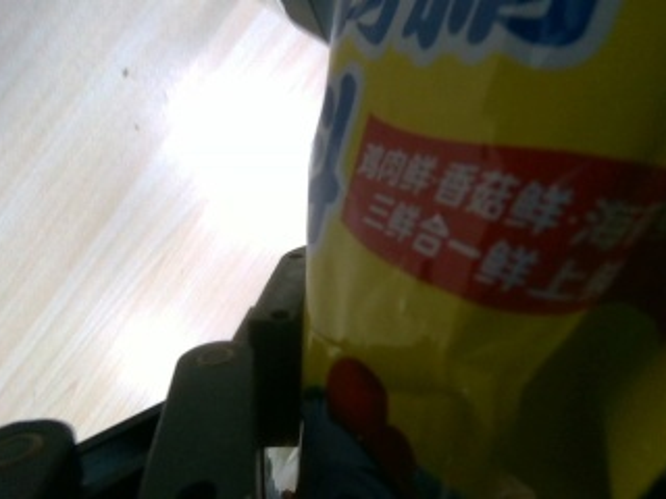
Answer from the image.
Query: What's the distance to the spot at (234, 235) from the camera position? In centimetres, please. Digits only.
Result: 30.7
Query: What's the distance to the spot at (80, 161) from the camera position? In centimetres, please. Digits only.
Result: 20.0
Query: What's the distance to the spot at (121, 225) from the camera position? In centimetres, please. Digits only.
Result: 23.8
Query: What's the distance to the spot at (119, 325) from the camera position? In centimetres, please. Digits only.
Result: 27.7
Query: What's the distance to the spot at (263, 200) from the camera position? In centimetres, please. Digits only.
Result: 30.9
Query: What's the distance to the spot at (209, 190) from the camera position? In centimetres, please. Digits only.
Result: 26.6
